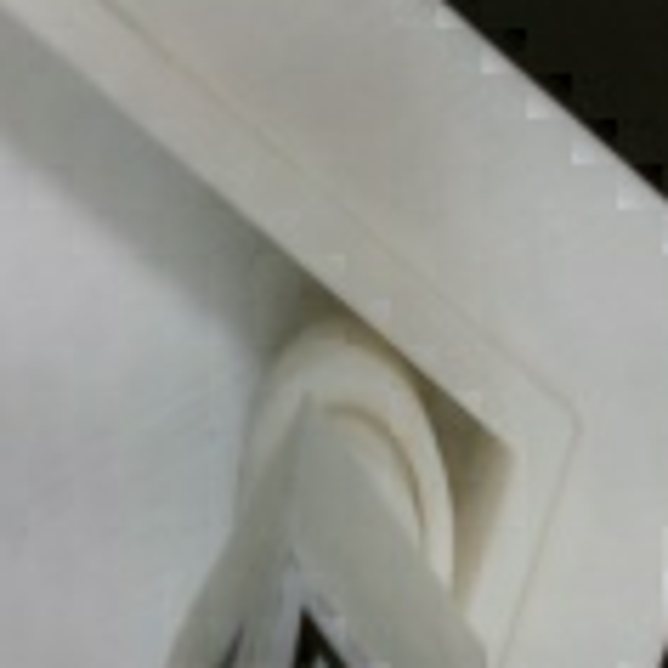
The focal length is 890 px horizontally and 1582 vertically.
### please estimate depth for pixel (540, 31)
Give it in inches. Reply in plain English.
The camera is separated from pixel (540, 31) by 6.0 in.

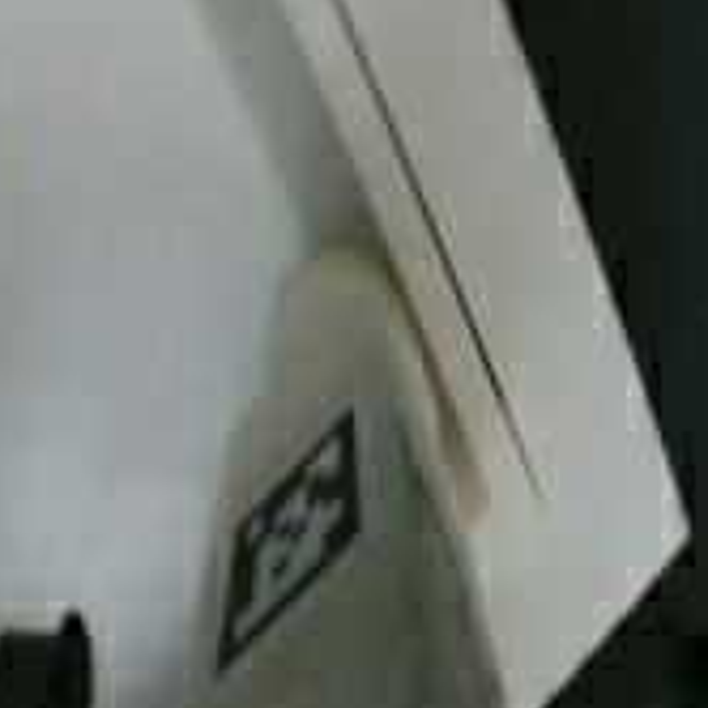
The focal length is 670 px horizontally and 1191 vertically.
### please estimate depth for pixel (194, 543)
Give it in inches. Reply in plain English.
The camera is separated from pixel (194, 543) by 5.9 in.

